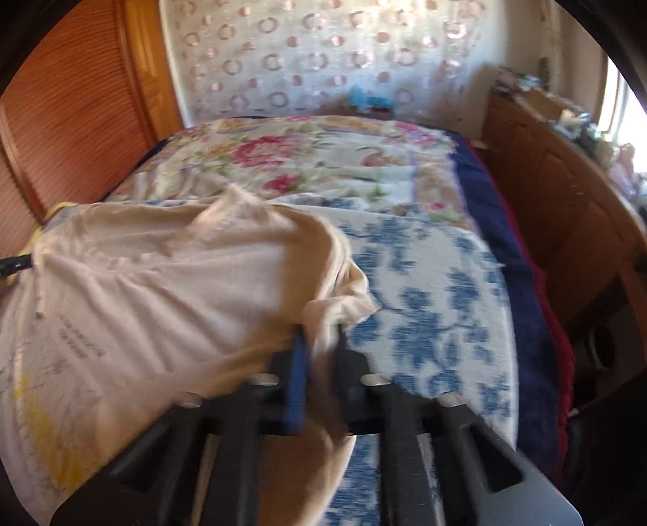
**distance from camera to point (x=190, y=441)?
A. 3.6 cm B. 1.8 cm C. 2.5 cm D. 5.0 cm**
D

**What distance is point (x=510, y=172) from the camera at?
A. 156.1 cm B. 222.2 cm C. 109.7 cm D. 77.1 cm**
C

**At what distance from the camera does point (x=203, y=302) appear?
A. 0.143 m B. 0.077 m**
A

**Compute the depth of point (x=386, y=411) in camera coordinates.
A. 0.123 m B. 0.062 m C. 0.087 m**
B

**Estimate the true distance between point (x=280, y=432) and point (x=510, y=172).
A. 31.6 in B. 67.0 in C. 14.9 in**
B

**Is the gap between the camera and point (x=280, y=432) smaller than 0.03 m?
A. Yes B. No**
B

